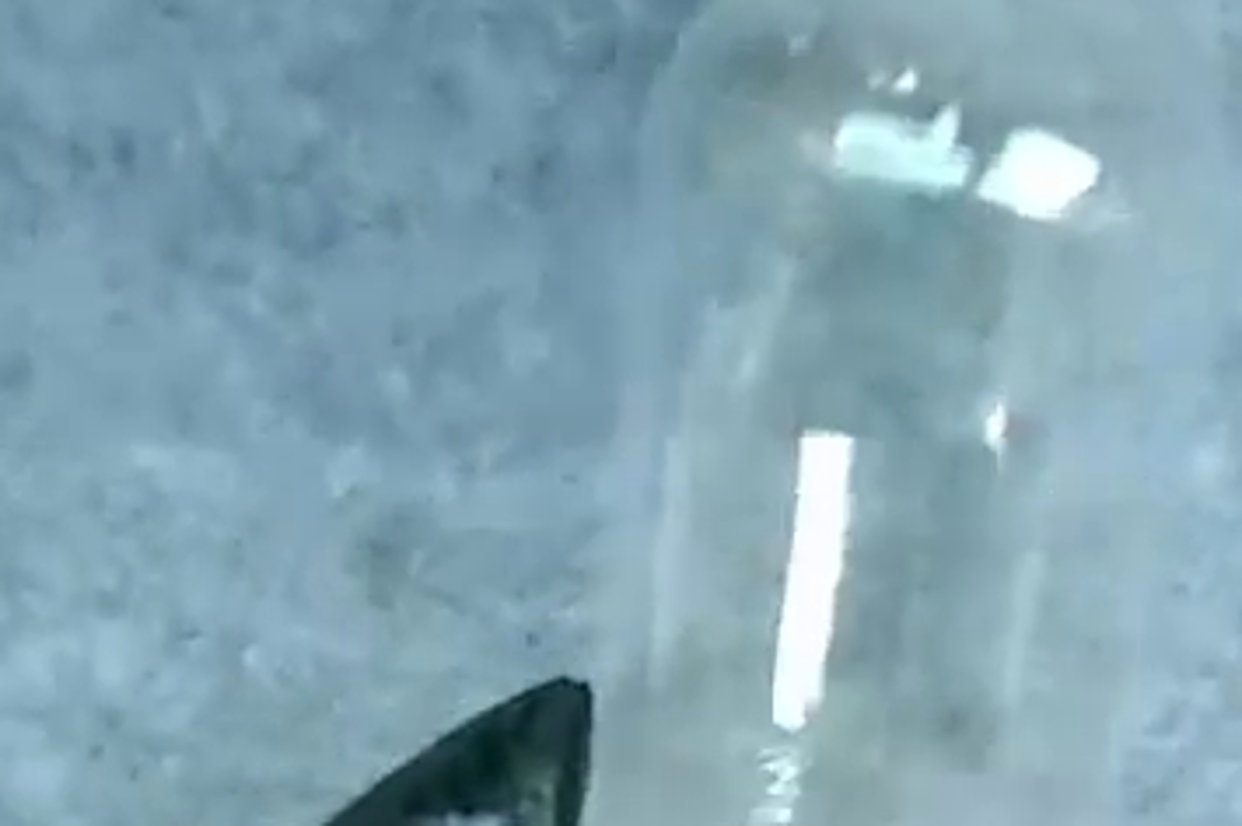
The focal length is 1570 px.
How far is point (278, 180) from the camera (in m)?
0.129
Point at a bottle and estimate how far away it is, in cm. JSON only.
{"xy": [921, 306], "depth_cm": 13.3}
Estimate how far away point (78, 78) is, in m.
0.126
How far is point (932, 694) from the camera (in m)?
0.148
